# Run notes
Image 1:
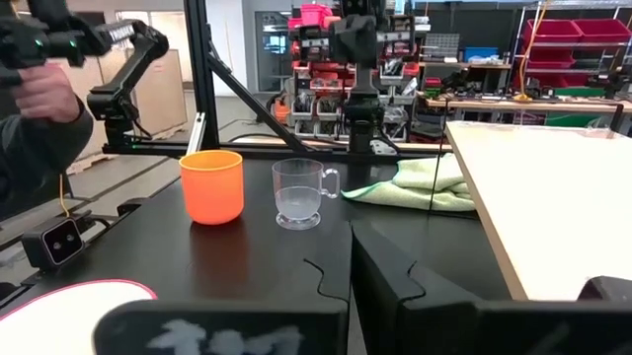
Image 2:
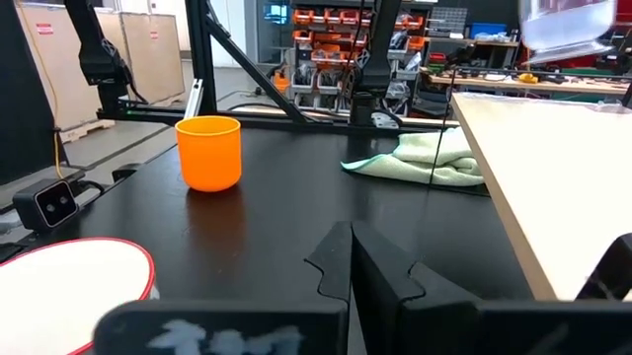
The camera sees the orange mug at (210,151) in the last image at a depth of 417 mm.
